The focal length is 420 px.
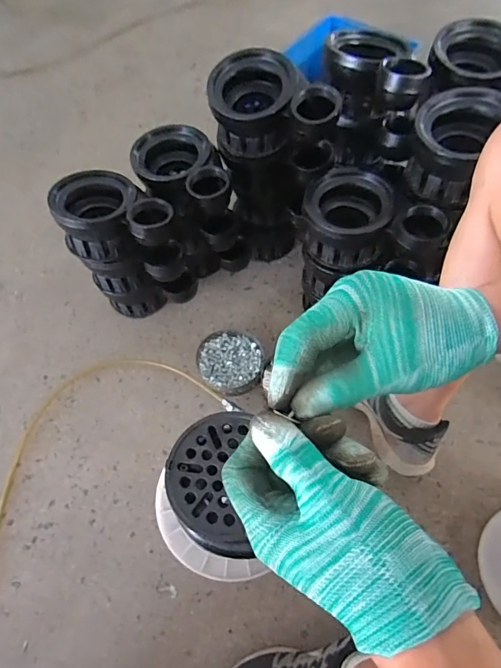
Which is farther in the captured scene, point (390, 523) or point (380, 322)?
point (380, 322)

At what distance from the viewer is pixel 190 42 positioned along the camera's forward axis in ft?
4.82

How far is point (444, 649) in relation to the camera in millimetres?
165

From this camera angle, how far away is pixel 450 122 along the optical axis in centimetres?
67.3

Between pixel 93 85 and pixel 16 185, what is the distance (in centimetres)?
45.3

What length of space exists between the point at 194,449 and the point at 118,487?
360 millimetres

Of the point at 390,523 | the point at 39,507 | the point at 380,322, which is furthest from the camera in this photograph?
the point at 39,507

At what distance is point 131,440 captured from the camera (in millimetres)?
766

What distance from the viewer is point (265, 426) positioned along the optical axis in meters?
0.23

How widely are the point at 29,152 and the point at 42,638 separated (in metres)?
1.19

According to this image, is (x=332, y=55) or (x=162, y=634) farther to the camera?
(x=332, y=55)

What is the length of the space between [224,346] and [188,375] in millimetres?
93

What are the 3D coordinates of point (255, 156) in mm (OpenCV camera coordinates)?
(7, -298, 768)

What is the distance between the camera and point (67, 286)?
3.177ft

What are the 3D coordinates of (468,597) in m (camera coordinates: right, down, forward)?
(0.105, 0.129, 0.187)

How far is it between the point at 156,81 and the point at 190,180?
0.84m

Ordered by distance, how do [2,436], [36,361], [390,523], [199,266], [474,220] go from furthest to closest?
[199,266]
[36,361]
[2,436]
[474,220]
[390,523]

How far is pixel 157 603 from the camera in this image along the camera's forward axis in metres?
0.61

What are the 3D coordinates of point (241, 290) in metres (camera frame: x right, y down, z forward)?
(-0.022, -0.085, 0.951)

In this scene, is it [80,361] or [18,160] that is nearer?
[80,361]

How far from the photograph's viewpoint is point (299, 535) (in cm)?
20.1

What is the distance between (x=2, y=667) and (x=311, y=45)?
1.45m

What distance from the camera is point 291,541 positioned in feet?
0.67
